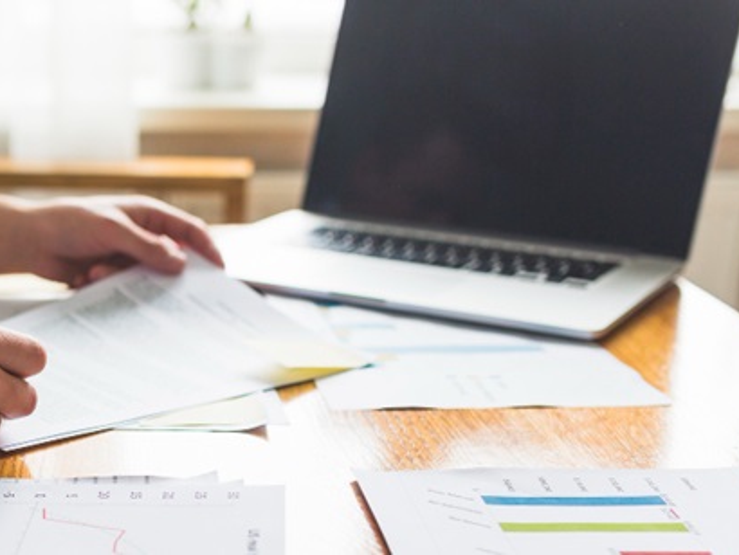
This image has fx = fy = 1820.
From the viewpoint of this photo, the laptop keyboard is 143 cm away.
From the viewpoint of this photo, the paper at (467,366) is 124 cm away.
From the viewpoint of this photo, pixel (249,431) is 114 cm away.
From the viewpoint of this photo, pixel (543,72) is 143 cm away.
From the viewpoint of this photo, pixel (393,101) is 150 cm away.
